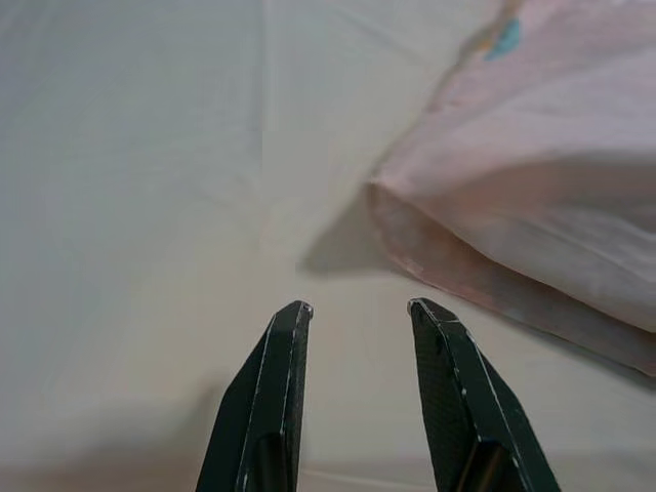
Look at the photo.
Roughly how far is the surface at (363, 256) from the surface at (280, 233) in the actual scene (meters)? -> The distance is about 0.055 m.
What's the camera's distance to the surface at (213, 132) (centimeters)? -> Depth: 31.9 cm.
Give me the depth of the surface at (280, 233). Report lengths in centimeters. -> Roughly 26.5 cm.
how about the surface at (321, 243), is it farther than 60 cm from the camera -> No
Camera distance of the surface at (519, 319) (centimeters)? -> About 22.2 cm.
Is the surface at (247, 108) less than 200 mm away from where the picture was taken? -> No
